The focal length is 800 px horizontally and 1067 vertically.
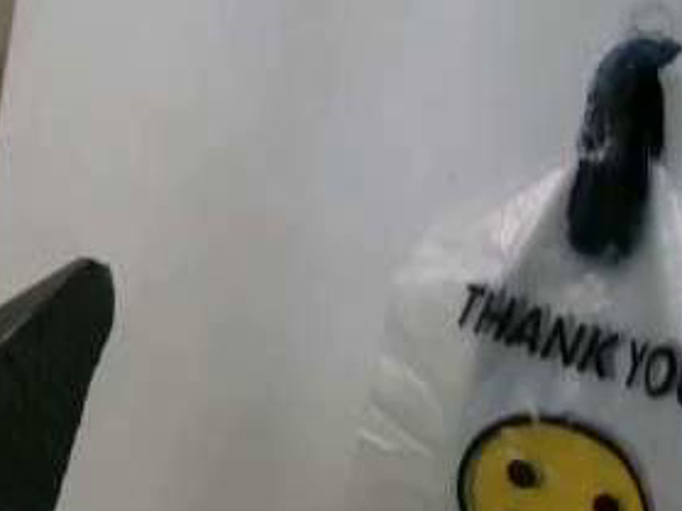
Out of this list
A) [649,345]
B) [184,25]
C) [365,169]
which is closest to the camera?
[649,345]

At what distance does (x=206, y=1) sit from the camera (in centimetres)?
76.5

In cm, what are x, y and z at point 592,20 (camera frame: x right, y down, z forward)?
(16.7, -11.7, 52.3)

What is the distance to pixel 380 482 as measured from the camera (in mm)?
562

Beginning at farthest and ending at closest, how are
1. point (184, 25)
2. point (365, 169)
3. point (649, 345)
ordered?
point (184, 25) > point (365, 169) > point (649, 345)

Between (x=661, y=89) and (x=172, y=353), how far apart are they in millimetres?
468

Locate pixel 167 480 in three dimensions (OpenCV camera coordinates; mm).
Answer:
(-160, 156, 737)

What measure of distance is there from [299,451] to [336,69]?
0.236 m

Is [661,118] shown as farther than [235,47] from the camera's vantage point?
No

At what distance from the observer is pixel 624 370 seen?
0.481 metres

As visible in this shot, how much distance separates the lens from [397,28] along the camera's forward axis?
623 millimetres

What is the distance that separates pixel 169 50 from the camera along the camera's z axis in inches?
31.22

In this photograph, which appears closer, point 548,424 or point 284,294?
point 548,424

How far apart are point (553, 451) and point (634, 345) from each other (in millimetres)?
70

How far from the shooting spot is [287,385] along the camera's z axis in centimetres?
65.5

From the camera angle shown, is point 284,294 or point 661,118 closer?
point 661,118

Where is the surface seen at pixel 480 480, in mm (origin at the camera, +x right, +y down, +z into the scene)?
(91, 109, 513)

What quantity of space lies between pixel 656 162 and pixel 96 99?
0.603m

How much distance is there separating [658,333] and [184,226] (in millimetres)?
447

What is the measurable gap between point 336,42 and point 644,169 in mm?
278

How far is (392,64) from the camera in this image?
0.621m

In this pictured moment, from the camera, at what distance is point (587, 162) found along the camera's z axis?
1.615 ft

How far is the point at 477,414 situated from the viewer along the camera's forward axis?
51.8 centimetres
